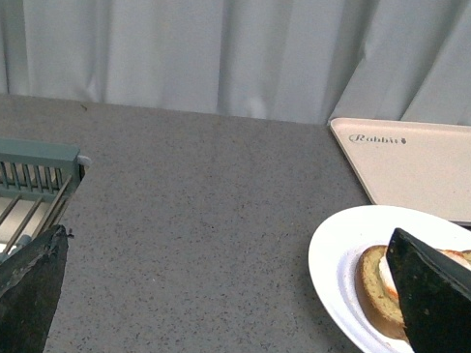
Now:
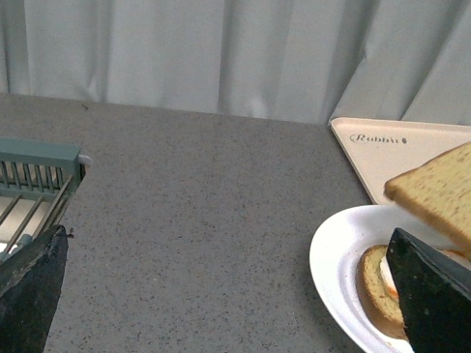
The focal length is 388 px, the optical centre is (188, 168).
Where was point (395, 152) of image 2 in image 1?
[394, 152]
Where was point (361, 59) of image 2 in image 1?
[360, 59]
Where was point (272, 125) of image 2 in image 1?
[271, 125]
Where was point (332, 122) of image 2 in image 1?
[331, 122]
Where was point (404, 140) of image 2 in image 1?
[404, 140]
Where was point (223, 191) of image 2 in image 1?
[223, 192]
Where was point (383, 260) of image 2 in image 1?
[382, 260]
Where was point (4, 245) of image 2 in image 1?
[3, 245]
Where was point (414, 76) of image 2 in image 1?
[413, 76]
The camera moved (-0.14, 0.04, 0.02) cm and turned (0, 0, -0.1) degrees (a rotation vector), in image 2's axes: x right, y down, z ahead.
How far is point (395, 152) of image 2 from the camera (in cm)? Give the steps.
Match in image 1: (394, 152)
Lens distortion: small
Without the rotation = (394, 152) rotated by (0, 0, 0.1) degrees = (394, 152)
Parallax in x = 394 - 395 = -1 px, too small to triangulate
Estimated depth ≈ 64.8 cm
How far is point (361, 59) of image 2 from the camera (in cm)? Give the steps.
Match in image 1: (360, 59)
Lens distortion: small
Without the rotation = (360, 59) rotated by (0, 0, 0.1) degrees = (360, 59)
Parallax in x = 360 - 361 = -1 px, too small to triangulate
Estimated depth ≈ 63.0 cm
